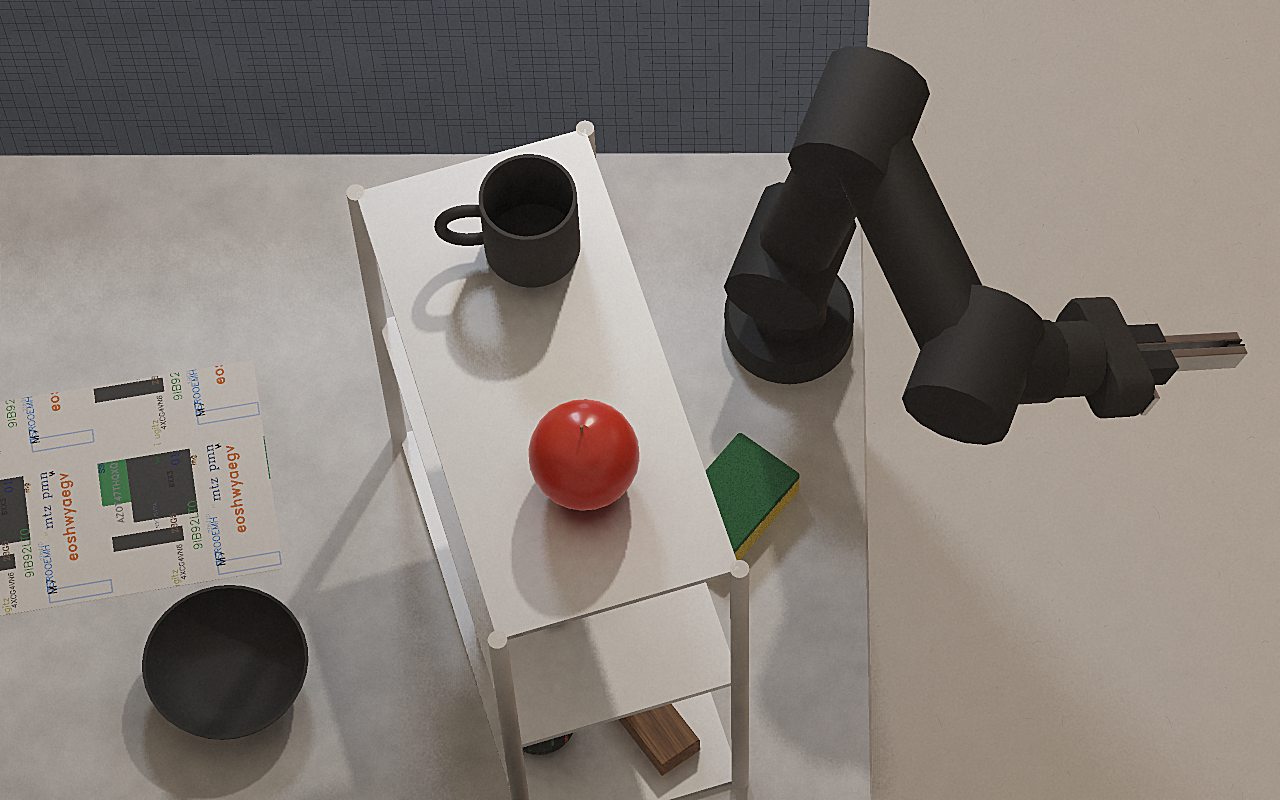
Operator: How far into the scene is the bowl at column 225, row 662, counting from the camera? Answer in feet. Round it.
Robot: The depth is 11 feet.
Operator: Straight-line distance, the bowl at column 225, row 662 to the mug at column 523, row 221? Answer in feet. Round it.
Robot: I'd say 2 feet.
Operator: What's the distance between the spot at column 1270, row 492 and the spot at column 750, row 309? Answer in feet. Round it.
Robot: I get 4 feet.
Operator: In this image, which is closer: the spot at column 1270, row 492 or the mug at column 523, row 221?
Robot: Looks like the mug at column 523, row 221.
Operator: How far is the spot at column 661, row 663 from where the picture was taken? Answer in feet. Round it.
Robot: It's roughly 10 feet from the lens.
